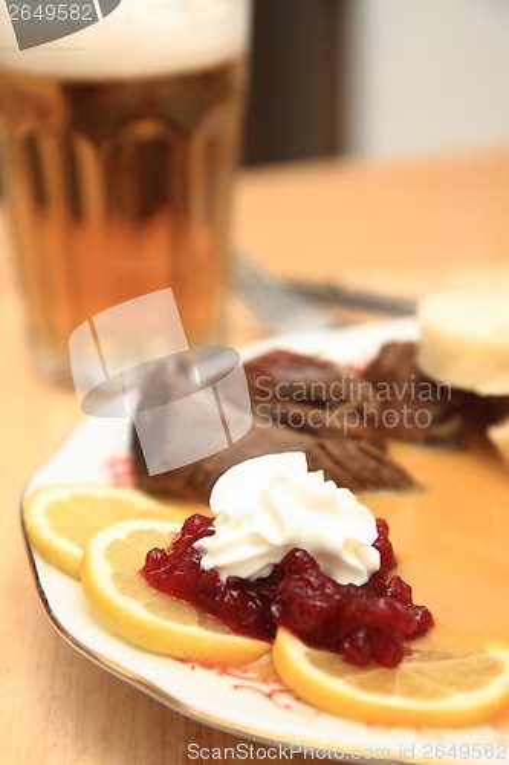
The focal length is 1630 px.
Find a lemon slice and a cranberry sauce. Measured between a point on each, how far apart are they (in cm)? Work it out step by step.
Lemon slice: at (152, 605), depth ~ 41.5 cm
Cranberry sauce: at (298, 598), depth ~ 40.5 cm
Gap in the image plane ~ 3.7 cm
Depth gap = 41.5 - 40.5 = 1.0 cm
Straight-line distance = sqrt(gap in the image plane**2 + depth gap**2) = sqrt(3.7**2 + 1.0**2) = 3.8 cm
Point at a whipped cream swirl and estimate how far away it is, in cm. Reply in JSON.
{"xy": [288, 520], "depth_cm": 42.0}
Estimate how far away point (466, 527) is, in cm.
48.3
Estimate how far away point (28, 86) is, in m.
0.561
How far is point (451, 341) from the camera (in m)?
0.534
